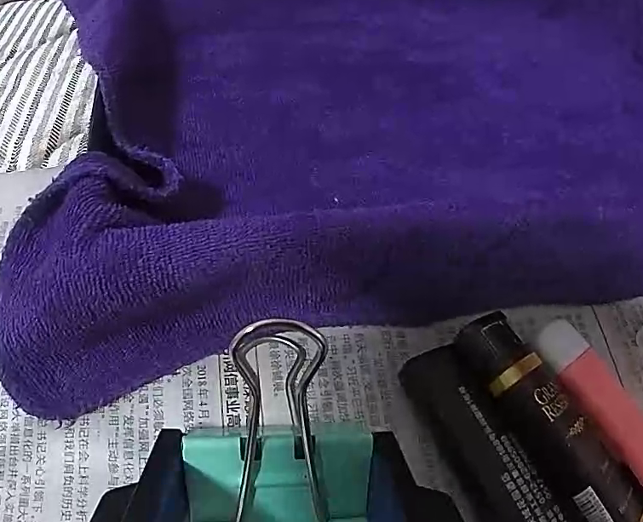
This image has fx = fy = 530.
[request] I need the depth offset of pixel (288, 18) relative to pixel (482, 321), please. No need to be exact.
[reply] Relative to the camera, pixel (288, 18) is deeper than pixel (482, 321) by 0.11 meters.
[request] Pixel (393, 65) is how far from the camera? No need to be exact.
[reply] The range from the camera to pixel (393, 65) is 0.23 meters.
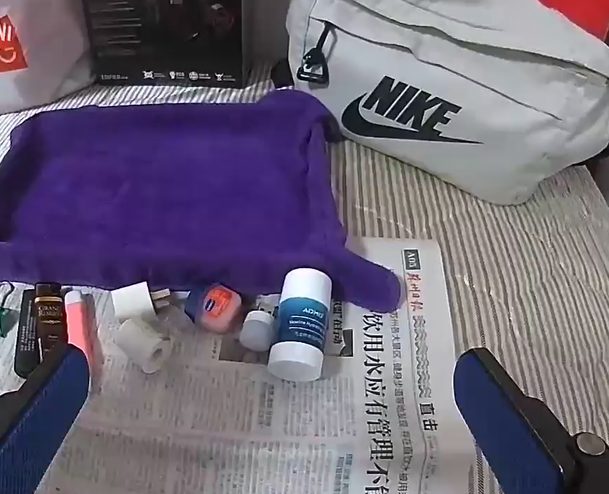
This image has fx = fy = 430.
[request] Pixel (51, 425) is how far from the camera? No need to be exact.
[reply] The range from the camera to pixel (51, 425) is 0.08 meters.
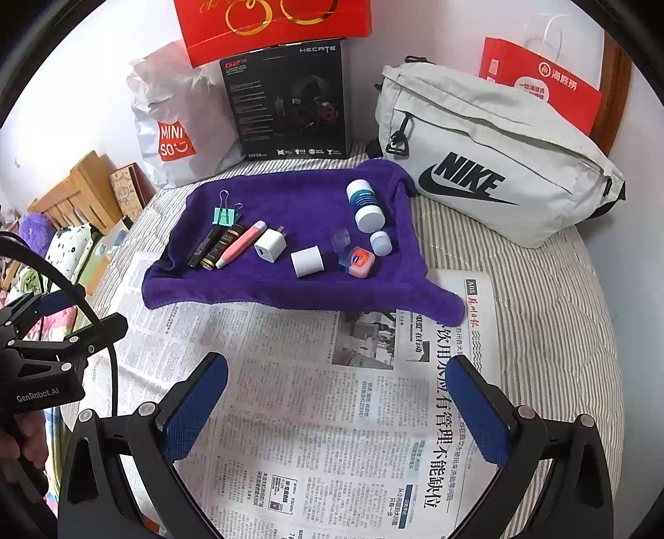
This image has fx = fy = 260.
[request] Pixel (223, 378) is how far from the camera? No need to be exact.
[reply] The range from the camera to pixel (223, 378) is 0.10 meters.
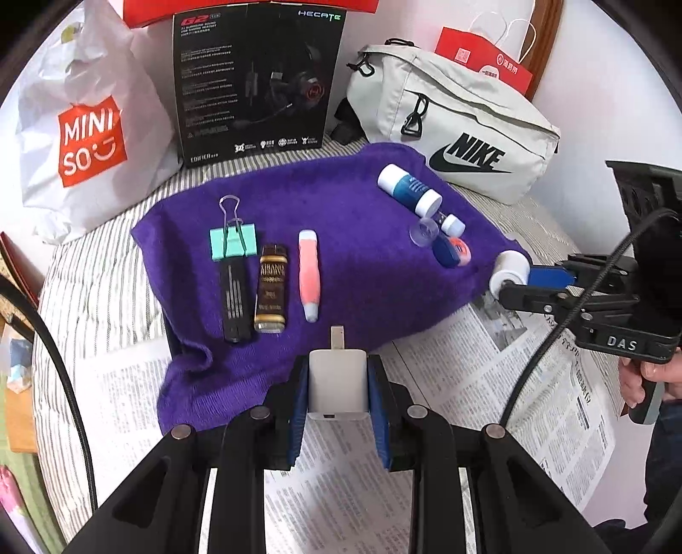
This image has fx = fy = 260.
[request] Pixel (357, 200) is how far from the camera? No need to be exact.
[reply] The range from the camera to pixel (357, 200) is 0.29 meters.
